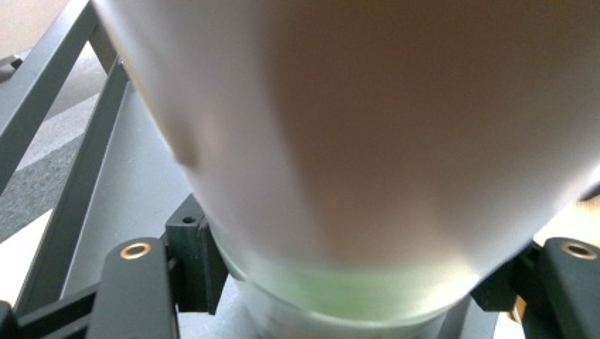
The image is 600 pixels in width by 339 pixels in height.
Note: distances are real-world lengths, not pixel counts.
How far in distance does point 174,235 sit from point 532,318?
86mm

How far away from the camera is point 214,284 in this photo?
8.0 centimetres

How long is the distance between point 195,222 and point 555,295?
79 mm

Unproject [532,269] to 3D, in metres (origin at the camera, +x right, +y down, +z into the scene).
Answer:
(0.053, 0.023, 0.070)

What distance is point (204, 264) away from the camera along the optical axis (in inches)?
3.01

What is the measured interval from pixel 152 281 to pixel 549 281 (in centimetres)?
8.2

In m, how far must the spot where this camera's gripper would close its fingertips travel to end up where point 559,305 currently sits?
0.071

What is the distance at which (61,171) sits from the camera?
3.619 ft

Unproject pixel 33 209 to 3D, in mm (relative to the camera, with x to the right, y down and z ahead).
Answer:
(-883, 132, 1007)

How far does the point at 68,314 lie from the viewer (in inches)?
2.54

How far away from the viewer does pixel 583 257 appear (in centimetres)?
6.5

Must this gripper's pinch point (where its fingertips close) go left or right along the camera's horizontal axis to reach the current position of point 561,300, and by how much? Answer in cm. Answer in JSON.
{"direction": "right", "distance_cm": 4.0}

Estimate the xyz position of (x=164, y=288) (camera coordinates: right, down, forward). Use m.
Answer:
(-0.027, 0.024, 0.061)

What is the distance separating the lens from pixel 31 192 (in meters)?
1.047

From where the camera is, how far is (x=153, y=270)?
0.065 m

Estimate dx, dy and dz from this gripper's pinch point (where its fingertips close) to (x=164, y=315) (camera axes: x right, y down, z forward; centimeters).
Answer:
(-3.4, 1.9, -5.8)

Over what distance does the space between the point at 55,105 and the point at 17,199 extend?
1.524ft

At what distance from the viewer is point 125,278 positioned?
63mm

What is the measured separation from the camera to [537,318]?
6.8 cm

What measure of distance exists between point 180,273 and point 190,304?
10 mm
